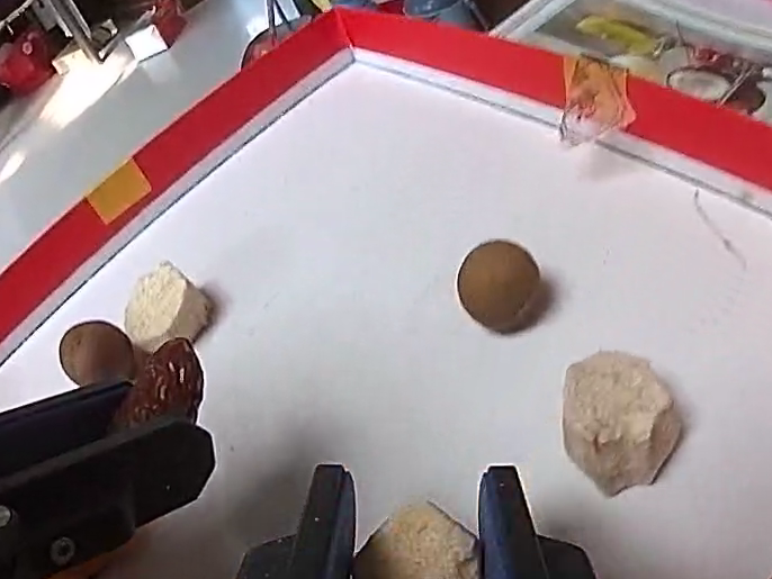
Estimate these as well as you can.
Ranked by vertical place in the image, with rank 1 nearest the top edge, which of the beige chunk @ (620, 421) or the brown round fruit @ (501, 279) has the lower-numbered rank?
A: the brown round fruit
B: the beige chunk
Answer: A: the brown round fruit
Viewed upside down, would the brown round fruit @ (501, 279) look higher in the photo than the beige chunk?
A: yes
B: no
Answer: B: no
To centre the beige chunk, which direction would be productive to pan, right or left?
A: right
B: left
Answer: A: right
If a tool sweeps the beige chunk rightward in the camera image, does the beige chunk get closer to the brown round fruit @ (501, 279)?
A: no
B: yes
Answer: A: no
